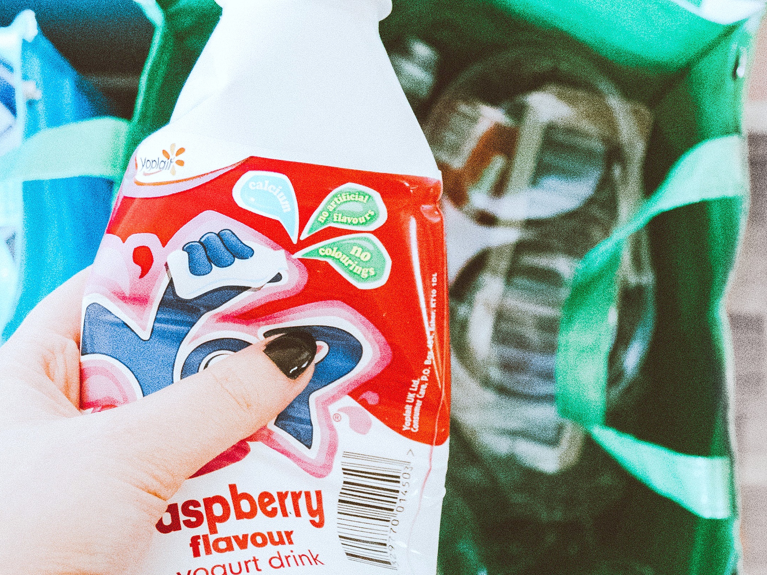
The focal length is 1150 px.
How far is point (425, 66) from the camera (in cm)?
59.4
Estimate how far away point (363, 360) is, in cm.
42.6
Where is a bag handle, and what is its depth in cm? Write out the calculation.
Position in the image: (602, 320)
Edges: (631, 471), (678, 159)
Span in the image = √((678 - 631)² + (471 - 159)²) = 316 px
Physical span ≈ 13.0 cm
Depth = focal length · physical span / span in the image = 1150 · 13.0 / 316 = 47.3 cm
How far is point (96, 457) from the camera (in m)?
0.389
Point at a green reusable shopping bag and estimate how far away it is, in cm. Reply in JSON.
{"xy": [689, 367], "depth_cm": 56.9}
